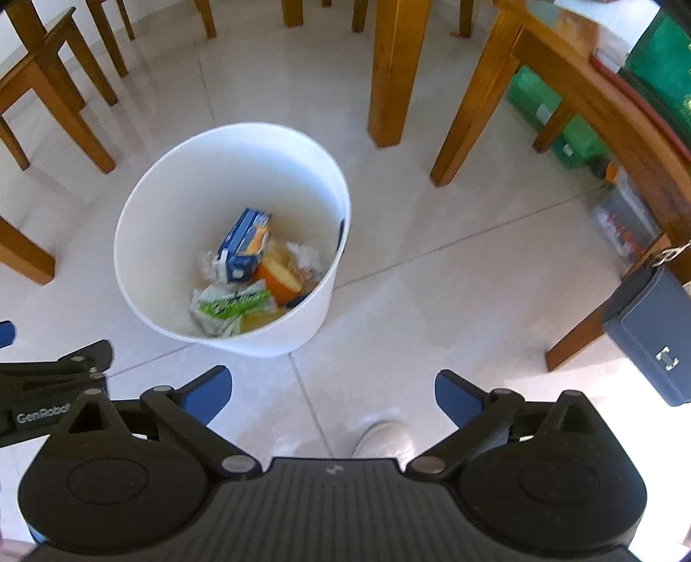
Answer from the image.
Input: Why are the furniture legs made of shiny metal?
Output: They're not metal; they're brown wood.
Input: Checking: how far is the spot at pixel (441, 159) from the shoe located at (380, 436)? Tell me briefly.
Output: Approximately 482 mm.
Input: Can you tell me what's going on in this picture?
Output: A black gripper with blue-padded fingers is held above a tiled floor, near a white bin with some packaging in it and several wooden furniture legs.
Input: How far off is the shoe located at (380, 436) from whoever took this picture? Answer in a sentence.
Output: That's 436 mm.
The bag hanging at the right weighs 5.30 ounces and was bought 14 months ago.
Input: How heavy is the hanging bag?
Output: 5.30 ounces
